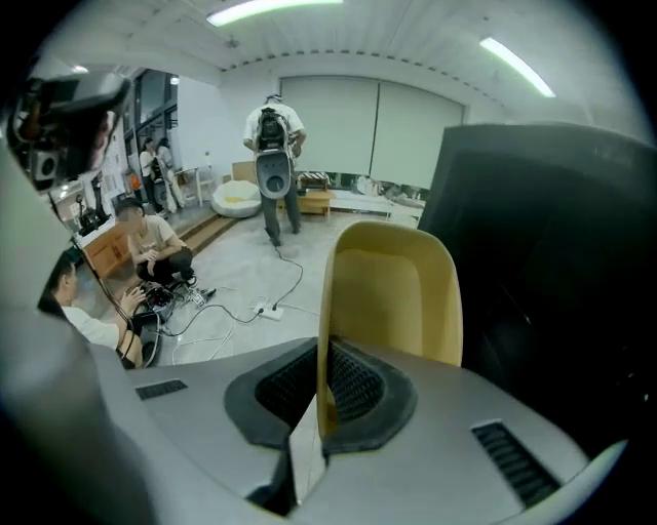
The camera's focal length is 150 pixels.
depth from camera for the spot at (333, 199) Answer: 2.35m
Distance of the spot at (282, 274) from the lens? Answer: 1.50m
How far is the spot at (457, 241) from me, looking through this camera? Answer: 0.20m
